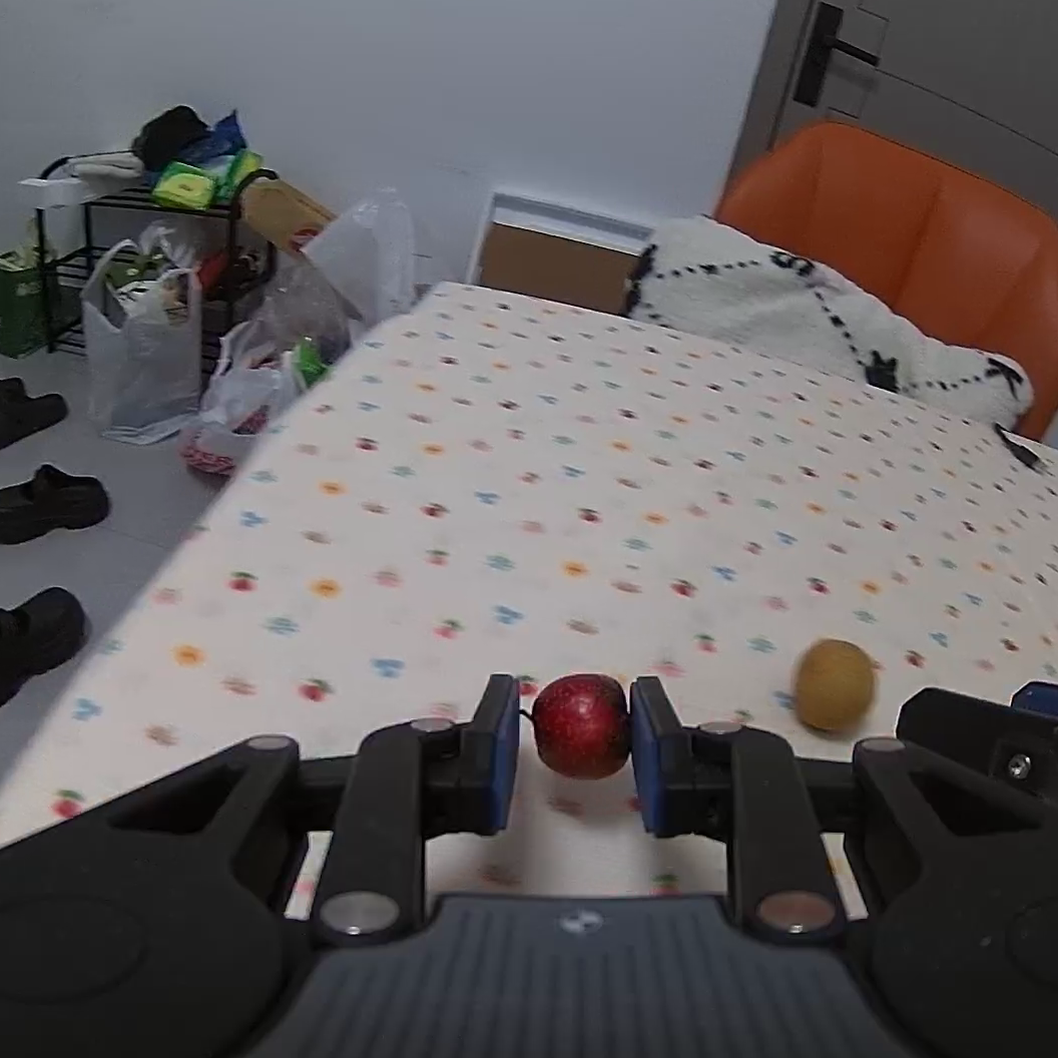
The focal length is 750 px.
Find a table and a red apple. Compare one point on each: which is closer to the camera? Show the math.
Table: at (686, 490), depth ≈ 29.8 cm
Red apple: at (580, 723), depth ≈ 13.9 cm
Compare the depths: 13.9 < 29.8
Closer: red apple
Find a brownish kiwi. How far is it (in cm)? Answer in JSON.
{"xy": [833, 685], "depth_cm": 20.0}
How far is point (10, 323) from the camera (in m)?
1.45
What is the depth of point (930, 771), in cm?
8.8
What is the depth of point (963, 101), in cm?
127.5
